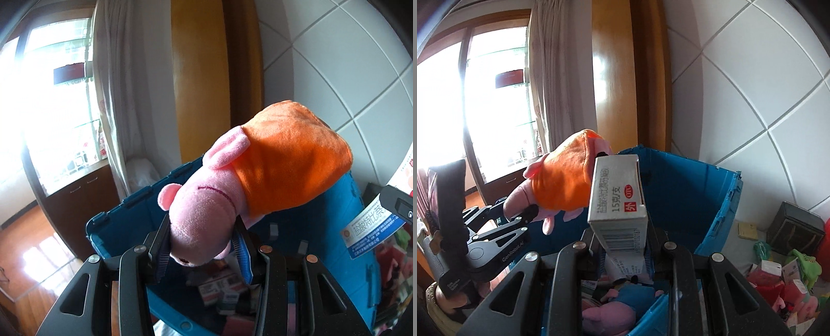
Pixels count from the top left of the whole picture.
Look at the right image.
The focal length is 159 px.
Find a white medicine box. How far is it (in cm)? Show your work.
Pixel: (618, 202)
Edge pixels: (587, 216), (646, 214)
Size in pixels = sqrt((646 - 587)^2 + (216 - 214)^2) = 59 px
Actual size: about 2.6 cm
Depth = focal length * actual size / size in pixels = 159 * 2.6 / 59 = 7.0 cm
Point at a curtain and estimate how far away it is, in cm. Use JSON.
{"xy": [556, 77], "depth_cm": 109.3}
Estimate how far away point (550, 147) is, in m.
1.135
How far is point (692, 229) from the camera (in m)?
0.573
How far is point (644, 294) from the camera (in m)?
0.270
